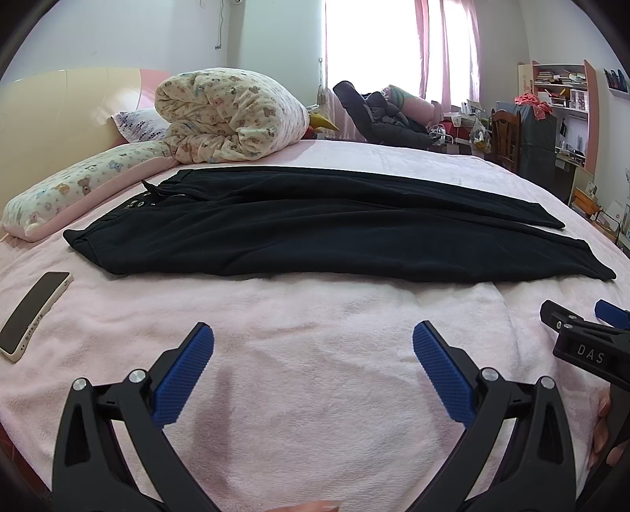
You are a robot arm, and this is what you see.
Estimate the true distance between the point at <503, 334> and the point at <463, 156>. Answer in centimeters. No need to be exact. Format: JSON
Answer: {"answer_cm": 126}
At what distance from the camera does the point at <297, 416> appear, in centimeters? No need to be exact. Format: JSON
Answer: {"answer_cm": 9}
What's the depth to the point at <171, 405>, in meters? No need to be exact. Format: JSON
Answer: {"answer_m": 0.06}
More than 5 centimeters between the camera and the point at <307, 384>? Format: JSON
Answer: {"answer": true}
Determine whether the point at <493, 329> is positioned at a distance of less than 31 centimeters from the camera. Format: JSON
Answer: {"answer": true}
